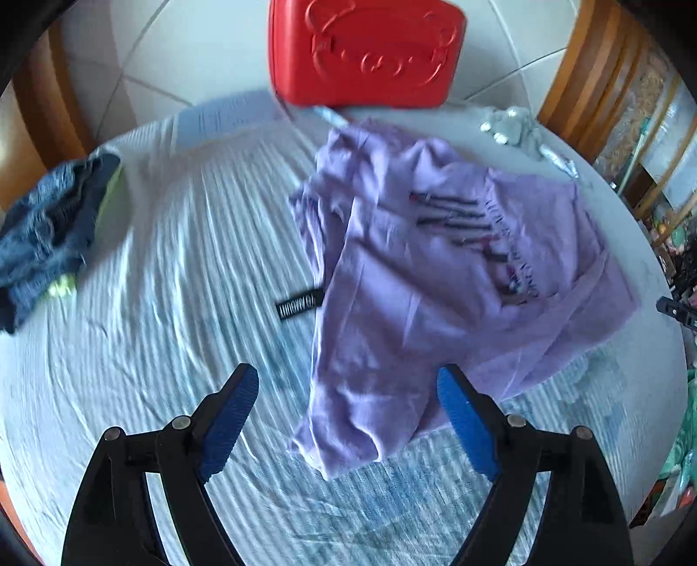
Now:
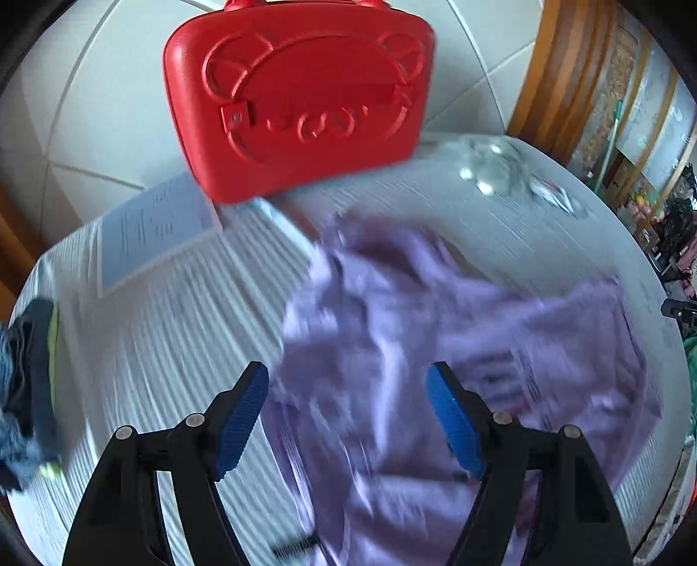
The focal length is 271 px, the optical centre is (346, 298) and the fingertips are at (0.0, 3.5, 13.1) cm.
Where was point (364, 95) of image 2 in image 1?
[411, 50]
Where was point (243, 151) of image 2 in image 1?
[321, 68]
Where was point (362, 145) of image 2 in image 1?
[405, 85]
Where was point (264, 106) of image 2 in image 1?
[342, 42]
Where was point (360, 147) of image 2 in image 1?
[403, 87]
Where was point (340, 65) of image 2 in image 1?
[397, 28]
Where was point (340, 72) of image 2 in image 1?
[396, 32]
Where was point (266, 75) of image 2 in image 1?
[347, 23]
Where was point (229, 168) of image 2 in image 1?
[308, 79]
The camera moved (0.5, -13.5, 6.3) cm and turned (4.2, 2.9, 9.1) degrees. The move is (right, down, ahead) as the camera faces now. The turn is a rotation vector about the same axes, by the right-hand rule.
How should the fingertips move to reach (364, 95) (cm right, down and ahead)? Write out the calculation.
Match in image 1: (411, 50)
Lens distortion: too large to triangulate
Estimated depth ≈ 21.8 cm
Right of the camera ≈ 1.9 cm
Down from the camera ≈ -20.6 cm
From the fingertips = (right, down, depth) - fingertips = (1.9, -20.6, 21.8) - (0.0, 3.5, 13.1) = (1.9, -24.1, 8.7) cm
Would the fingertips close on that exact spot? no
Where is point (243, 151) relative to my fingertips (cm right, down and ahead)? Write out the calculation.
Match in image 1: (321, 68)
Lens distortion: too large to triangulate
Estimated depth ≈ 21.6 cm
Right of the camera ≈ -9.7 cm
Down from the camera ≈ -13.9 cm
From the fingertips = (right, down, depth) - fingertips = (-9.7, -13.9, 21.6) - (0.0, 3.5, 13.1) = (-9.7, -17.4, 8.5) cm
Would the fingertips close on that exact spot? no
